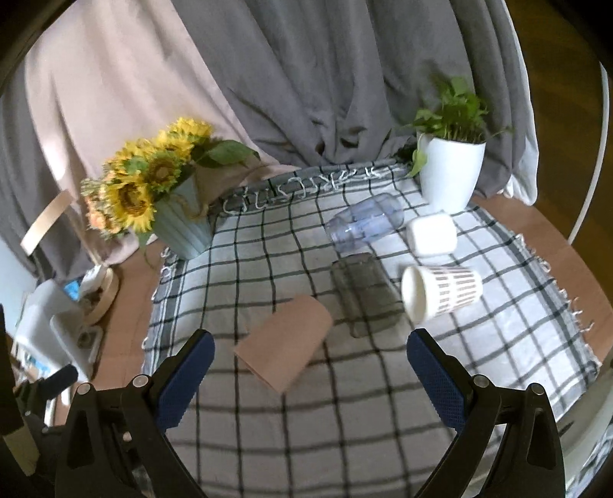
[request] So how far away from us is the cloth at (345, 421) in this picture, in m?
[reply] 0.208
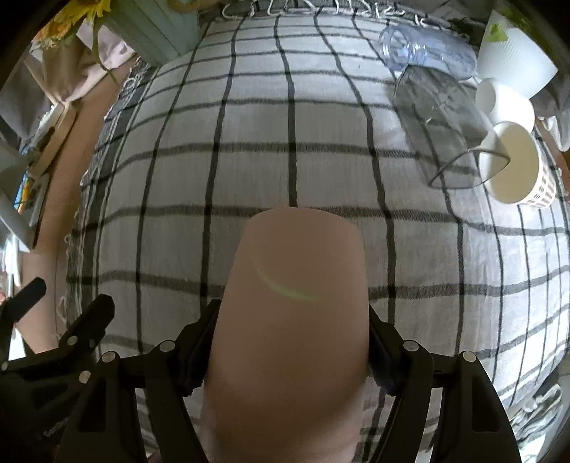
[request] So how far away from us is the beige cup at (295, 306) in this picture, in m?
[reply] 0.072
